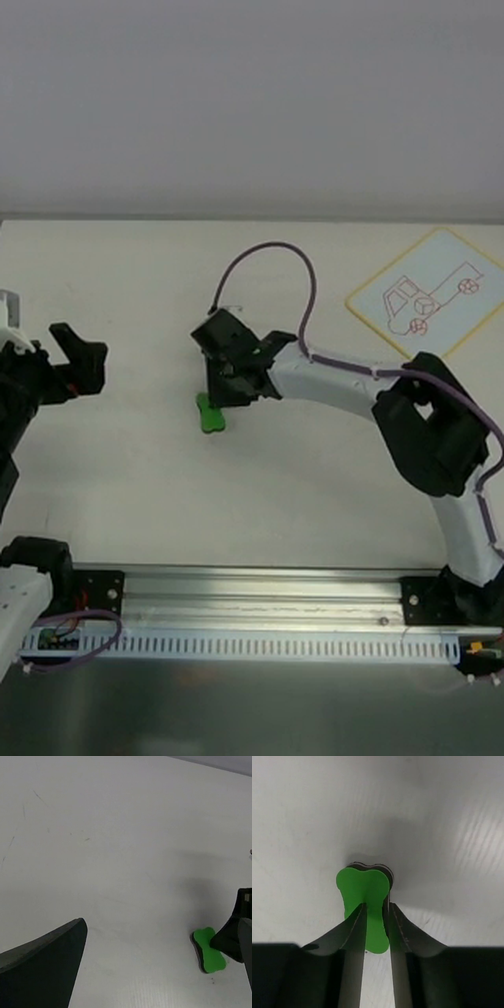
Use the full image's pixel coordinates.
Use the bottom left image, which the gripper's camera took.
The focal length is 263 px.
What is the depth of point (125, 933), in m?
0.41
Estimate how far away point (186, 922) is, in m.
0.44
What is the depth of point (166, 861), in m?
0.48
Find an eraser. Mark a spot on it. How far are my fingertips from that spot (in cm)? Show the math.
Where the fingertips would meet: at (162, 924), depth ~ 14.9 cm
Eraser: at (208, 951), depth ~ 41.9 cm
Forward = object depth - fingertip depth = 41.9 - 14.9 = 27.0 cm
Right of the fingertips ~ 7.1 cm
Down from the fingertips ~ 7.5 cm
Total distance = sqrt(forward**2 + right**2 + down**2) = sqrt(27.0**2 + 7.1**2 + 7.5**2) = 28.9 cm
